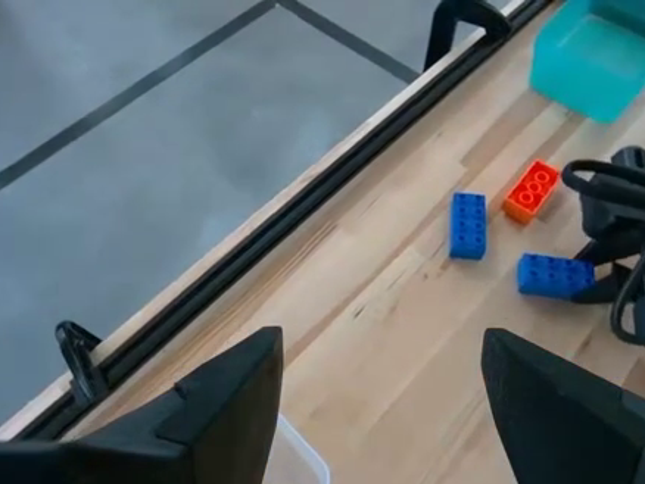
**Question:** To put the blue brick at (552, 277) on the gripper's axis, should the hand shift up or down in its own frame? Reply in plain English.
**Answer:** In the gripper frame, pointing straight at the blue brick at (552, 277) requires the gripper to move down.

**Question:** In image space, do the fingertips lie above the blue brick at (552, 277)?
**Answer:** No.

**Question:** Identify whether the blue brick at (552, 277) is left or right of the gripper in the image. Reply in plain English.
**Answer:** With the gripper as reference, the blue brick at (552, 277) sits to the right.

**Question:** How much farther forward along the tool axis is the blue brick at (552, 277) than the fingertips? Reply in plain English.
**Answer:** In the pointing direction, the distance still to close between the jaws and the blue brick at (552, 277) is 30.2 centimeters.

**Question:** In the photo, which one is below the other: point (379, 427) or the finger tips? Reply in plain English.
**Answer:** In the photo, point (379, 427) is below the finger tips.

